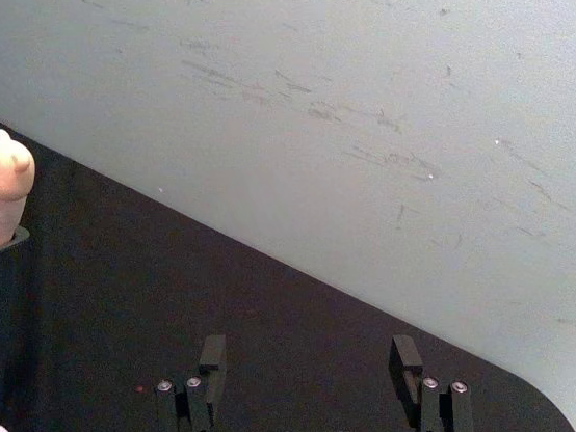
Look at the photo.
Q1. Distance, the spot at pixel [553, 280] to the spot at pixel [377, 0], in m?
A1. approximately 0.306 m

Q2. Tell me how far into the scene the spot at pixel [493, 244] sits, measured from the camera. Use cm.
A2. approximately 39.2 cm

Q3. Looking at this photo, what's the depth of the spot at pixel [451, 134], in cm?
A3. approximately 36.8 cm

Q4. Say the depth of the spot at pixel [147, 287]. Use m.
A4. approximately 0.361 m

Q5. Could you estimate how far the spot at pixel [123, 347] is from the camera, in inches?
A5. approximately 12.2 in

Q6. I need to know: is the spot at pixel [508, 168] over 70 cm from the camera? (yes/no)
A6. no

